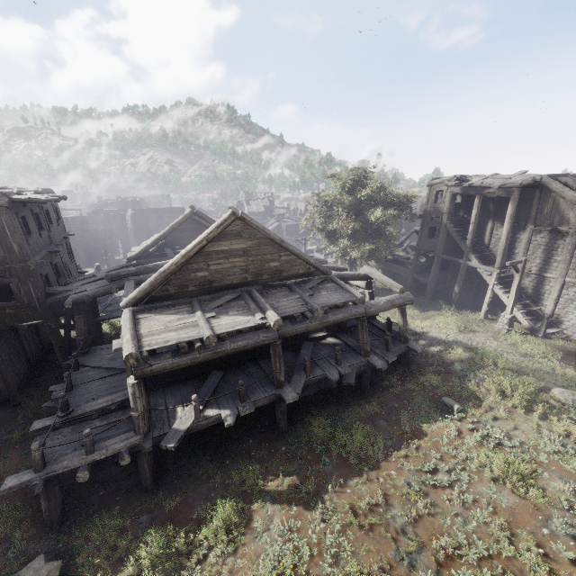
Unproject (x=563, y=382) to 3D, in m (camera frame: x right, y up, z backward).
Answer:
(11.77, -4.05, -12.29)

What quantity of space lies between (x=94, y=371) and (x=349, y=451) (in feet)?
34.7

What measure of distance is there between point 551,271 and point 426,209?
31.3 feet

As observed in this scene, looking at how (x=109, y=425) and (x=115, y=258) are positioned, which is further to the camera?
(x=115, y=258)

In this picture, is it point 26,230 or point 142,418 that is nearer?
point 142,418

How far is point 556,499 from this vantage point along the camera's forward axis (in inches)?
279

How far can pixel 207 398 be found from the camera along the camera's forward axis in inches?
393

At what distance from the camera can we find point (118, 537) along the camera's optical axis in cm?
760

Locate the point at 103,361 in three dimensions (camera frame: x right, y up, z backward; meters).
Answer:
(-8.03, -3.19, -12.51)

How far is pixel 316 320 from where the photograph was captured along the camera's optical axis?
10938 millimetres

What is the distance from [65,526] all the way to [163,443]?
323 centimetres

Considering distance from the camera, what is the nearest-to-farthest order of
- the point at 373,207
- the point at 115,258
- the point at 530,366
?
the point at 530,366 < the point at 373,207 < the point at 115,258

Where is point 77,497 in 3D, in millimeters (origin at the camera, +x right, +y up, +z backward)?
(-6390, -6363, -8758)

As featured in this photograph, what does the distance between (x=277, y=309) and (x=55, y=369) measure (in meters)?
14.0

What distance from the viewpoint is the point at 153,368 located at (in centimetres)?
838

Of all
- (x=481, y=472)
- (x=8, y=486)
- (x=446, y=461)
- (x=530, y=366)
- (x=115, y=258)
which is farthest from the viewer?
(x=115, y=258)

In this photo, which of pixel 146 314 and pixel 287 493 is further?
pixel 146 314

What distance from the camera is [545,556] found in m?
6.16

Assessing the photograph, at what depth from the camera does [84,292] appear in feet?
43.2

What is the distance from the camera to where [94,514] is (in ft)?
27.1

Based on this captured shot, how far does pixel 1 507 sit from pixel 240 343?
7631 millimetres

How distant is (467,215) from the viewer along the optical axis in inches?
900

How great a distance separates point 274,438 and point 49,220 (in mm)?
17987
